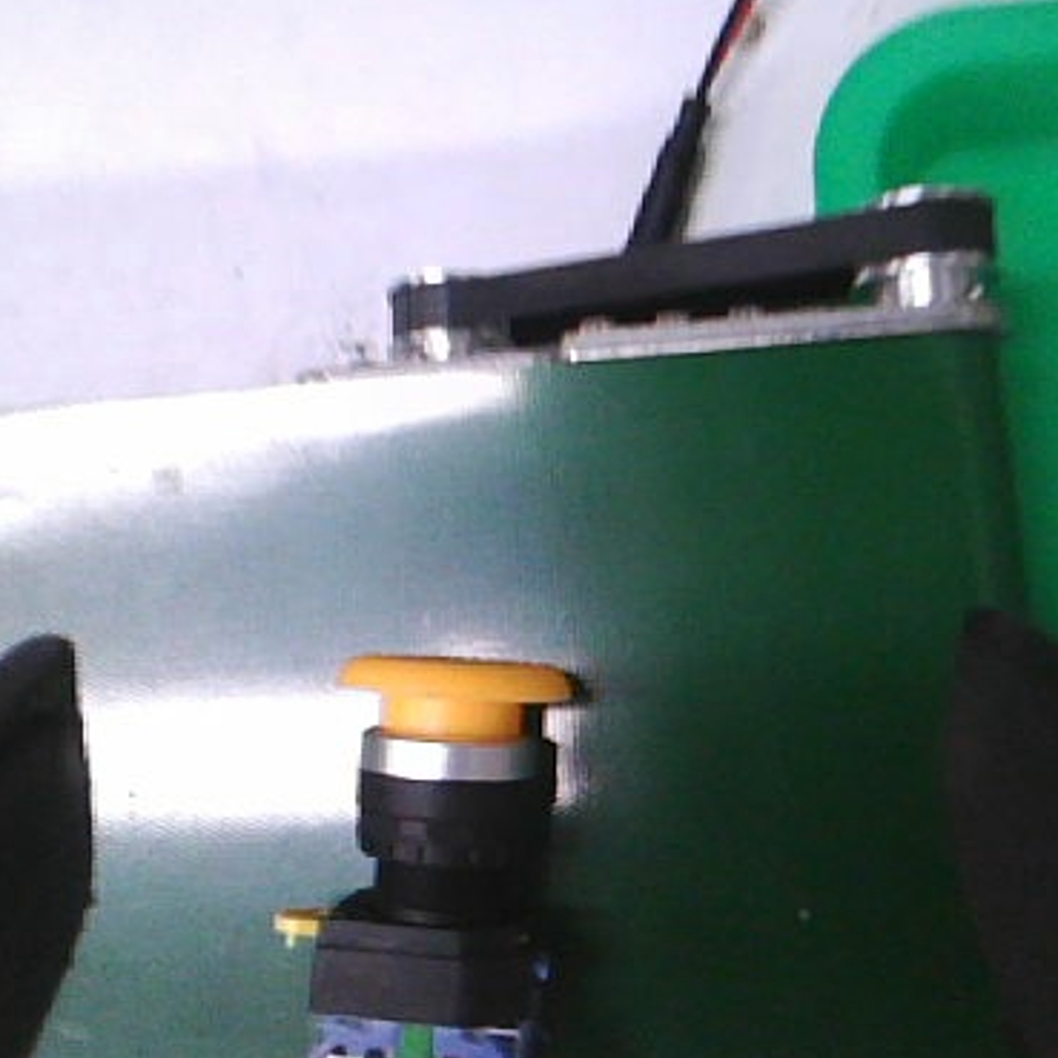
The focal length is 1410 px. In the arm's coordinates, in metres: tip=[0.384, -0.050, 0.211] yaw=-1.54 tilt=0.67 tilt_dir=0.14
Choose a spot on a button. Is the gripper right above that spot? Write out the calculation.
Button: pixel (454, 827)
Going straight down, the gripper lands at: (616, 768)
Offset right in the picture ≈ -0.024 m
Offset up in the picture ≈ -0.008 m
Picture right, in the arm's axes = (cos(yaw), sin(yaw)) = (cos(-1.54), sin(-1.54)) = (0.031, -1.000)
Picture up, in the arm's axes = (-sin(yaw), cos(yaw)) = (1.000, 0.031)
Move = offset right × picture right + offset up × picture up = -0.024 × (0.031, -1.000) + (-0.008) × (1.000, 0.031) = (-0.009, 0.024) m
Target = tip + move = (0.384, -0.050) + (-0.009, 0.024) = (0.375, -0.026) m
Length of the move = √((-0.009)² + 0.024²) = 0.026 m
Lined up (within 0.02 m)? 0.026 ≥ 0.02, so no
